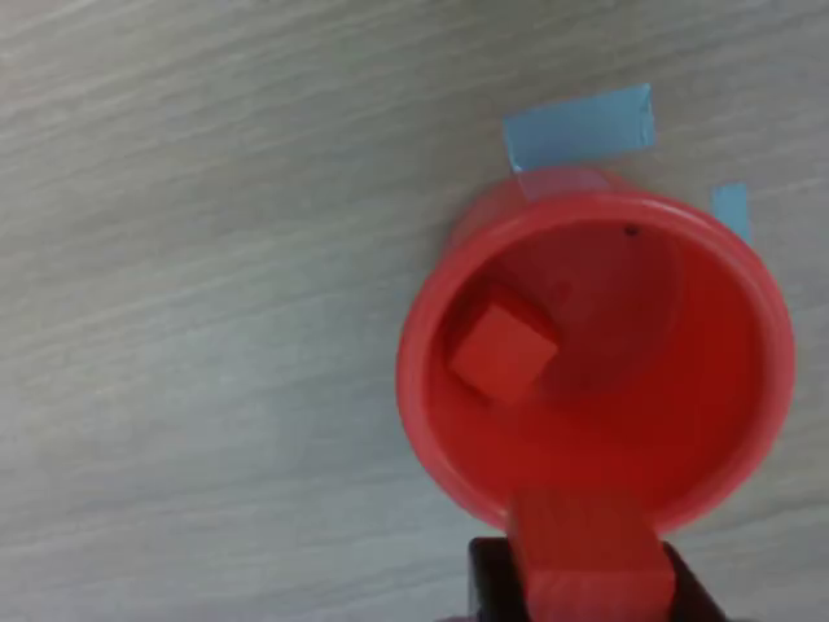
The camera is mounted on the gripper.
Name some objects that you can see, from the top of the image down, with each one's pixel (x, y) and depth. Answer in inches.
1. blue tape: [602, 126]; 9.5 in
2. blue tape: [729, 204]; 9.8 in
3. red cup: [669, 381]; 9.6 in

